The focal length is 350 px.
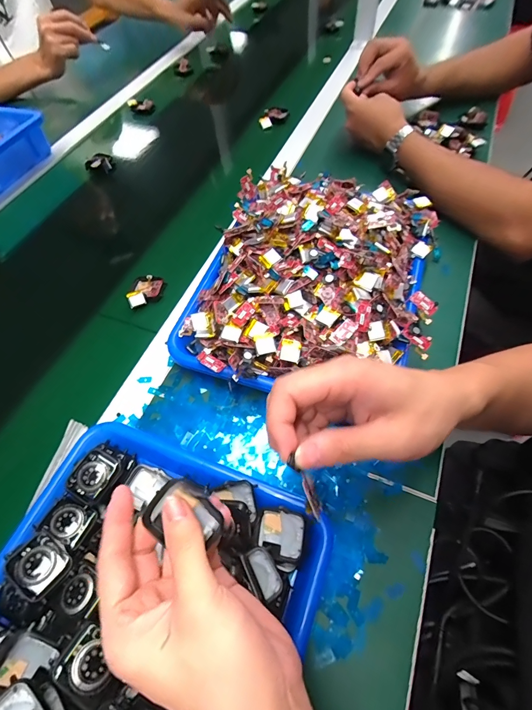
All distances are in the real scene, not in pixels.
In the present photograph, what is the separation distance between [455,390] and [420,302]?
0.187 meters

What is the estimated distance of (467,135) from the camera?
56.4 centimetres

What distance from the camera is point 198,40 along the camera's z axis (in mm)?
891

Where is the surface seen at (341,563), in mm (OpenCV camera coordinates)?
(63, 176, 293)

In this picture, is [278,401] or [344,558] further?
[344,558]

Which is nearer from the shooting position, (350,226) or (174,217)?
(350,226)

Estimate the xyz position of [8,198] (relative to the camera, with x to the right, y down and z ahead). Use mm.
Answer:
(-445, -270, 601)

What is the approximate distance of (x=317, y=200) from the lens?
0.400 metres

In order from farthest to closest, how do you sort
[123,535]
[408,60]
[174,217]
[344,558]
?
[174,217] → [408,60] → [344,558] → [123,535]

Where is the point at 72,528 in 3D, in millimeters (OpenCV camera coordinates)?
(-162, 145, 291)

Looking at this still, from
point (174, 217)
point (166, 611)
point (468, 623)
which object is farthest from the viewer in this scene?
point (174, 217)

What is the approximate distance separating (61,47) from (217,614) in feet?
3.328

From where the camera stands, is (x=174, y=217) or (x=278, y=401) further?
(x=174, y=217)

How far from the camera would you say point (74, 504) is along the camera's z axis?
302 mm

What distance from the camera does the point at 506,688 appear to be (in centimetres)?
29.5

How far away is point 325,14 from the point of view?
190.8 cm

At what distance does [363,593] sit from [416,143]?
559mm

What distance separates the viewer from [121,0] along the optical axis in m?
0.836

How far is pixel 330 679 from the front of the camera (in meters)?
0.253

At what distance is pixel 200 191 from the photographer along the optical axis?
1.373 meters

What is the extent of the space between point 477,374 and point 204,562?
23.0 centimetres

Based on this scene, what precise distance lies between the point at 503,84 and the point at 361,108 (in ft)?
0.905

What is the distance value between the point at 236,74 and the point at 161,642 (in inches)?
50.52
